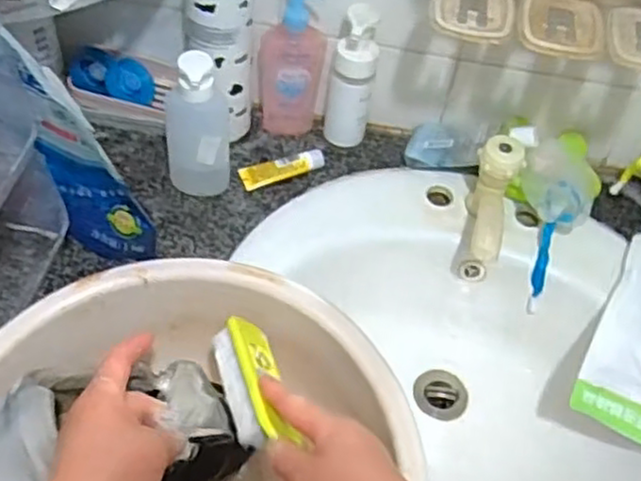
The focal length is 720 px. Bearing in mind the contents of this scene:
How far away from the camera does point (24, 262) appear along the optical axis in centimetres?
70.6

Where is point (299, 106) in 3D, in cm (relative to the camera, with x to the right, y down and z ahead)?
(-2.5, -15.6, 83.7)

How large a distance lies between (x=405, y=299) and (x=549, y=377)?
0.566ft

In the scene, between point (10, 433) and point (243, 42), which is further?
point (243, 42)

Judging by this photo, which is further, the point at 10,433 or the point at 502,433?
the point at 502,433

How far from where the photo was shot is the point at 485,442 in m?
0.767

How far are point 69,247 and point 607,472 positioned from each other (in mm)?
571

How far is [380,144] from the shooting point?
0.857 metres

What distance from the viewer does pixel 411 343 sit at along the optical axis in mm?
810

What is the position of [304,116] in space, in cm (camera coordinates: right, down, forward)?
(-1.9, -14.6, 84.6)

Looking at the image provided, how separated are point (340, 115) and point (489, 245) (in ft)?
0.746

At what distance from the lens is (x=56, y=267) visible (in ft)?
2.313

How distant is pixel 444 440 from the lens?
2.545ft

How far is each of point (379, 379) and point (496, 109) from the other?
428 mm

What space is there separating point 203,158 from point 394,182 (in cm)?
22.3

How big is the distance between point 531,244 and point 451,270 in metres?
0.089

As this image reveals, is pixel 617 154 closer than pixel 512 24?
No

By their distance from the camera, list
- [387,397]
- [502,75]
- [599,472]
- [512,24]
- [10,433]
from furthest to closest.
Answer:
[502,75], [599,472], [512,24], [387,397], [10,433]

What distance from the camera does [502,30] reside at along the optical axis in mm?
609

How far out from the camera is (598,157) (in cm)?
85.5

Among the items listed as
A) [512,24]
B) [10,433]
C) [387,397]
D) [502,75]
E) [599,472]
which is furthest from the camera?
[502,75]

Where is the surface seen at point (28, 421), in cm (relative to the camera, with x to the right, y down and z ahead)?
(-17.4, 10.8, 42.9)

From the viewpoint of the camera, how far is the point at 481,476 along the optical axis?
0.740 metres
